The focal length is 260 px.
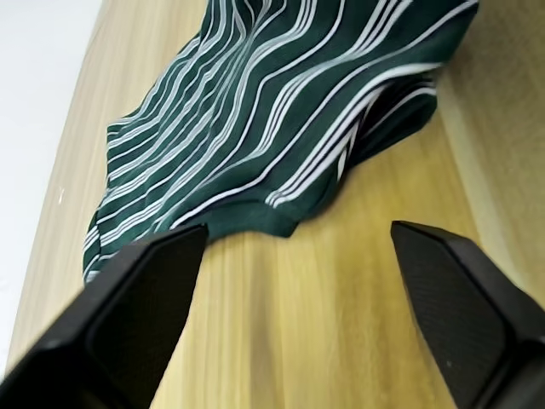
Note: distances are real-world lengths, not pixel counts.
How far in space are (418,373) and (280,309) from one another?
0.062 metres

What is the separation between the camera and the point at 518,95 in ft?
0.299

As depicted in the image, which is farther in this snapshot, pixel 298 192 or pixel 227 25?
pixel 227 25

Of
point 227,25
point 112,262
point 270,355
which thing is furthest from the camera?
point 227,25

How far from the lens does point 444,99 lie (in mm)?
107

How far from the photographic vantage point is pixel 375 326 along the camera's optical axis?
102 mm

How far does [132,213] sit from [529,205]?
0.880 feet

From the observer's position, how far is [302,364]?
116 millimetres

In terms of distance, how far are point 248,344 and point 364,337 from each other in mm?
63

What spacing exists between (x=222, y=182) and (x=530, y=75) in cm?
14.1

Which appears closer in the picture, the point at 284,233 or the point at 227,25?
the point at 284,233

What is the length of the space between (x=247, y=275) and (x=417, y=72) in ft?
0.410

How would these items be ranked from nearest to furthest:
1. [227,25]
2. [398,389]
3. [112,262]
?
[112,262] < [398,389] < [227,25]

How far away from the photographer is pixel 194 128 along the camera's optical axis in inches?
8.57

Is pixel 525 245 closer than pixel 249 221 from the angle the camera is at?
Yes

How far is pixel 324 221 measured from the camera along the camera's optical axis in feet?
0.416

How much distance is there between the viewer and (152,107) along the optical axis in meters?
0.284

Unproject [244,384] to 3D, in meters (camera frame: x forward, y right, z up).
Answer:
(0.131, -0.017, -0.085)

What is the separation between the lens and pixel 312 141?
123mm

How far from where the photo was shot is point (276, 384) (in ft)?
0.397

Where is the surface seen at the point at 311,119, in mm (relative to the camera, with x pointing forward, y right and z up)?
(125, 16, 47)

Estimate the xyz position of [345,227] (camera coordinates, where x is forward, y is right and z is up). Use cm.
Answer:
(12.0, 3.1, -0.5)

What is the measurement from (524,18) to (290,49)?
0.103 m
